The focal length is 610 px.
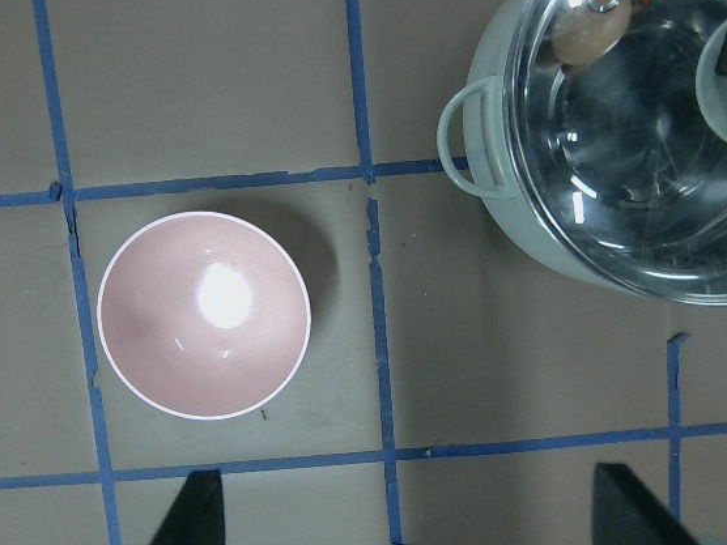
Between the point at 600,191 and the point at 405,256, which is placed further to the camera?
the point at 405,256

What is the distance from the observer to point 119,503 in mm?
514

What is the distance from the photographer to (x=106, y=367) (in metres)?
0.50

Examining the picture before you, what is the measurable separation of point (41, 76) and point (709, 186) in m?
0.50

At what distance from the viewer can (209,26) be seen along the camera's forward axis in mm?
459

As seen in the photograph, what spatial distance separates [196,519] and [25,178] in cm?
43.8

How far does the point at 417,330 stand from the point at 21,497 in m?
0.36

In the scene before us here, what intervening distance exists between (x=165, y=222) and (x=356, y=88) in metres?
0.18

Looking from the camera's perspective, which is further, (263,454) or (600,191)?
(263,454)

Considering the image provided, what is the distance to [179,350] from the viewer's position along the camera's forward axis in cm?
47.4

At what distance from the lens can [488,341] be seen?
496 millimetres

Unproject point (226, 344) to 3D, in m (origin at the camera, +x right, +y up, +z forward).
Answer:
(-0.109, -0.057, 0.483)

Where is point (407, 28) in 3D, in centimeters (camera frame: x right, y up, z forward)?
(3.3, 18.6, 46.1)

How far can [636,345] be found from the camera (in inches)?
19.58

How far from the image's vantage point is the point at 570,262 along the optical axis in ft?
1.23

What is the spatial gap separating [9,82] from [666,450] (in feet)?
1.99

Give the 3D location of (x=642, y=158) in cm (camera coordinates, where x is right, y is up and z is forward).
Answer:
(19.9, 8.1, 43.5)

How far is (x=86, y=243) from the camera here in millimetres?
482

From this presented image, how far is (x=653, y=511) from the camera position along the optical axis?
0.399 ft

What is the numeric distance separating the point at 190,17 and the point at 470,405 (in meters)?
0.38

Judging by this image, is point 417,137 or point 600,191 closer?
point 600,191
